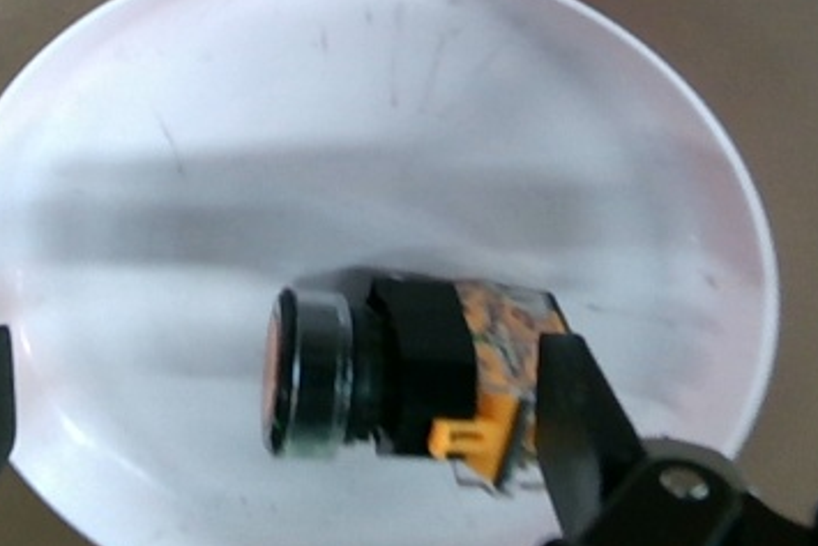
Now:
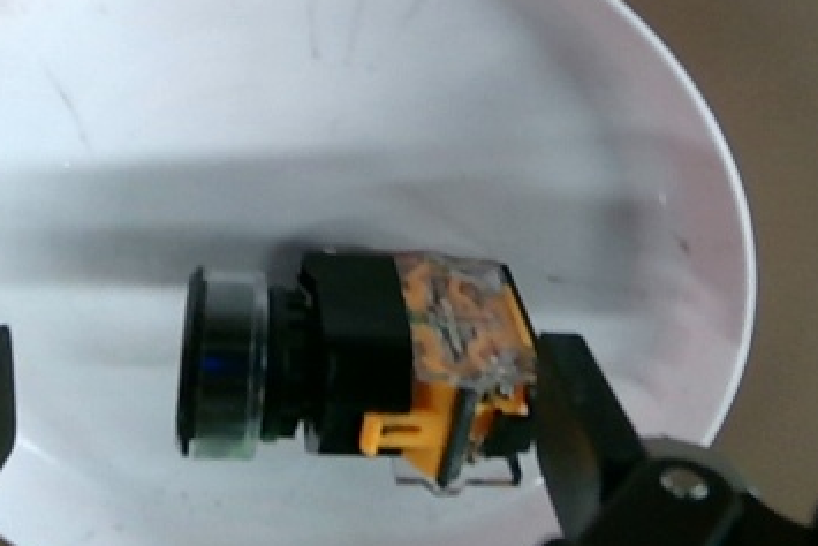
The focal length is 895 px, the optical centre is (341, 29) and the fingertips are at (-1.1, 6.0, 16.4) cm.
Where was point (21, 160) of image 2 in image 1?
[124, 188]
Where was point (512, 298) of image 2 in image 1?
[559, 321]
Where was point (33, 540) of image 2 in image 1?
[109, 538]
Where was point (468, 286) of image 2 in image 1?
[520, 312]
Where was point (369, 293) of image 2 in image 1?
[436, 316]
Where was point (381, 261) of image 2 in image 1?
[443, 287]
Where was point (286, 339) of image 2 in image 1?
[368, 354]
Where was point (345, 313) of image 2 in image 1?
[416, 333]
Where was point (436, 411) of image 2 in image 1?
[497, 420]
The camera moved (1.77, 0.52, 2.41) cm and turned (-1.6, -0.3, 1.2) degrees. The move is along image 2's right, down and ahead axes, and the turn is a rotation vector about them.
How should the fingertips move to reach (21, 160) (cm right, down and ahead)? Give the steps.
Match in image 1: (124, 188)
Lens distortion: small
Corrected for the turn = (124, 188) rotated by (1.6, 0.3, -1.2) degrees = (133, 167)
Shift in x = 133 - 21 = 112 px
Pixels from centre = 133 - 341 = -208 px
Depth = (focal length * move right - pixels from centre * move ahead) / shift = (895 * 1.77 - (-208) * 2.41) / 112 = (1584.15 - (-501.28)) / 112 = 2085.43 / 112 = 18.6 cm
Right of the camera = (x - centre x) * depth / focal length = (21 - 341) * 18.6 / 895 = -6.7 cm
Down from the camera = (y - centre y) * depth / focal length = (160 - 29) * 18.6 / 895 = 2.7 cm
Offset = (right, down, depth) - fingertips = (-6.7, 2.7, 18.6) - (-1.1, 6.0, 16.4) = (-5.6, -3.3, 2.2) cm
Between the fingers? no
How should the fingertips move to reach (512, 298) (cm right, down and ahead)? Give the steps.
Match in image 1: (559, 321)
Lens distortion: small
Corrected for the turn = (559, 321) rotated by (1.6, 0.3, -1.2) degrees = (568, 289)
Shift in x = 568 - 512 = 56 px
Pixels from centre = 568 - 341 = 227 px
Depth = (focal length * move right - pixels from centre * move ahead) / shift = (895 * 1.77 - 227 * 2.41) / 56 = (1584.15 - 547.07) / 56 = 1037.08 / 56 = 18.5 cm
Right of the camera = (x - centre x) * depth / focal length = (512 - 341) * 18.5 / 895 = 3.5 cm
Down from the camera = (y - centre y) * depth / focal length = (298 - 29) * 18.5 / 895 = 5.6 cm
Offset = (right, down, depth) - fingertips = (3.5, 5.6, 18.5) - (-1.1, 6.0, 16.4) = (4.6, -0.4, 2.1) cm
Between the fingers? no
